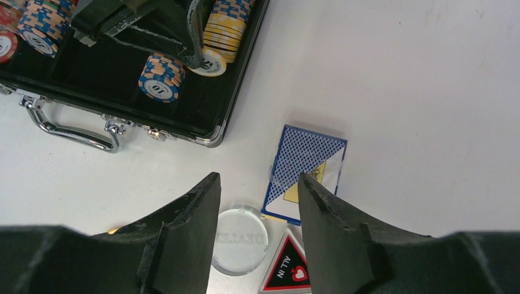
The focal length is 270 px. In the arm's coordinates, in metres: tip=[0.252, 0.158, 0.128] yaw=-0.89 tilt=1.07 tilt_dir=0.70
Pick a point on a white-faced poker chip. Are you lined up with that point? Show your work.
White-faced poker chip: pixel (213, 67)
Spot straight below the gripper: (264, 184)
Gap right in the picture ≈ -0.047 m
Gap up in the picture ≈ 0.107 m
Picture right, in the arm's axes = (cos(yaw), sin(yaw)) = (cos(-0.89), sin(-0.89)) = (0.629, -0.777)
Picture up, in the arm's axes = (-sin(yaw), cos(yaw)) = (0.777, 0.629)
Move = gap right · picture right + gap up · picture up = -0.047 · (0.629, -0.777) + 0.107 · (0.777, 0.629) = (0.054, 0.104) m
Goal = tip + move = (0.252, 0.158) + (0.054, 0.104) = (0.306, 0.262) m
Length of the move = √(0.054² + 0.104²) = 0.117 m
Lined up (within 0.02 m)? 0.117 ≥ 0.02, so no
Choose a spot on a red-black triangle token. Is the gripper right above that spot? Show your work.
Red-black triangle token: pixel (287, 274)
Spot straight below the gripper: (264, 184)
Gap right in the picture ≈ 0.022 m
Gap up in the picture ≈ -0.086 m
Picture right, in the arm's axes = (cos(yaw), sin(yaw)) = (cos(-0.89), sin(-0.89)) = (0.629, -0.777)
Picture up, in the arm's axes = (-sin(yaw), cos(yaw)) = (0.777, 0.629)
Move = gap right · picture right + gap up · picture up = 0.022 · (0.629, -0.777) + (-0.086) · (0.777, 0.629) = (-0.053, -0.071) m
Goal = tip + move = (0.252, 0.158) + (-0.053, -0.071) = (0.199, 0.087) m
Length of the move = √((-0.053)² + (-0.071)²) = 0.089 m
Lined up (within 0.02 m)? 0.089 ≥ 0.02, so no
